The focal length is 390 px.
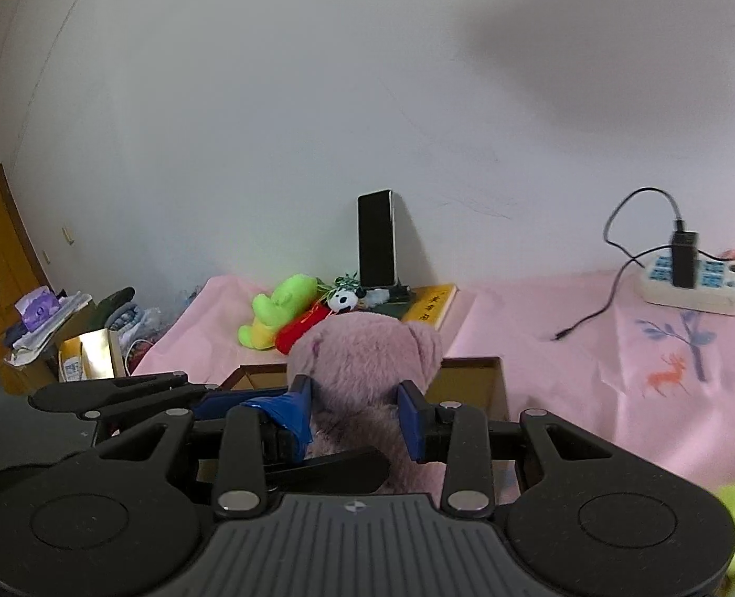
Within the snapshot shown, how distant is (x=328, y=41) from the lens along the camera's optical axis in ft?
1.812

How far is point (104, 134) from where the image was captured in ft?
3.052

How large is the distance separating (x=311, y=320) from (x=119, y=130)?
2.724ft

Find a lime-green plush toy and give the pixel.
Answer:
(282, 310)

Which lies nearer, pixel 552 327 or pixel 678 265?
pixel 678 265

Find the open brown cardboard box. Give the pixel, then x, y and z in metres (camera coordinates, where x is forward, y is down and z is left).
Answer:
(468, 377), at (0.344, 0.072, -0.093)

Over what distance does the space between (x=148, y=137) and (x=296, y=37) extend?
536 mm

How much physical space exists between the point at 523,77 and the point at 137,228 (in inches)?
44.50

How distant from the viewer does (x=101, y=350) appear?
2.544 ft

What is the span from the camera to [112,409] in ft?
0.448

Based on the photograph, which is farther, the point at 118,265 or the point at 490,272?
the point at 118,265

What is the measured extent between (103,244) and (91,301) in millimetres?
305

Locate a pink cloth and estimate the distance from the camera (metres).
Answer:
(593, 369), 0.397 metres

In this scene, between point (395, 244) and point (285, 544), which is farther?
point (395, 244)

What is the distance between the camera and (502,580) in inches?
1.59

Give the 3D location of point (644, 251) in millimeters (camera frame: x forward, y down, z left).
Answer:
(501, -72, -439)

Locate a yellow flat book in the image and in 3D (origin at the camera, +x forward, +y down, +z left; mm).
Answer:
(434, 303), at (660, 9, -114)

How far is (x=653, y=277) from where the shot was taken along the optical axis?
1.449ft

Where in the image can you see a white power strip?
(694,294)

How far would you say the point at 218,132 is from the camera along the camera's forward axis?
745 mm

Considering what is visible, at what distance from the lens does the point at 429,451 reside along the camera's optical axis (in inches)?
3.75

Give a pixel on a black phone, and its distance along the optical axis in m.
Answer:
(376, 237), 0.660 m

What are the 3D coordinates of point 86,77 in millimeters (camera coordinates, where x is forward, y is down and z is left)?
(852, -701, 893)
